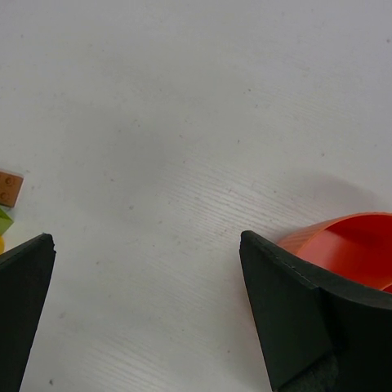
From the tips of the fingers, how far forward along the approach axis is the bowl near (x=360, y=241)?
approx. 7.4cm
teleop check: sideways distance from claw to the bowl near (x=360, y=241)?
right 18.9cm
